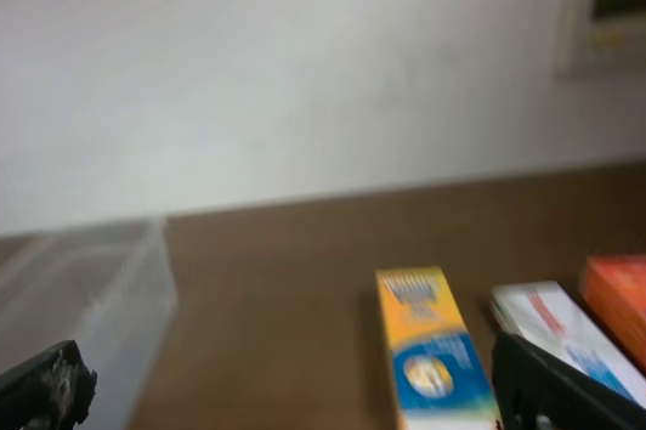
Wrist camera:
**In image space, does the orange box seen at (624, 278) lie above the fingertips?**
Yes.

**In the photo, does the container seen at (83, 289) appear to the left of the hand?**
yes

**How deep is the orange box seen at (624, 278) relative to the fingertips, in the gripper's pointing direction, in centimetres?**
It's 18.7 centimetres.

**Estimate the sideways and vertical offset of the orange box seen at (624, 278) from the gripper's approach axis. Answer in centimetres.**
Move the gripper 27.3 centimetres right and 9.8 centimetres down.

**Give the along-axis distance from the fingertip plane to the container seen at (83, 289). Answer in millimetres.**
303 millimetres from the fingertips.

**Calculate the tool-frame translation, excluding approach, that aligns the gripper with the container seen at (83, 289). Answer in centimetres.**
In gripper coordinates, pointing the fingers straight at the container seen at (83, 289) calls for a shift of 21.9 centimetres left and 19.2 centimetres down.

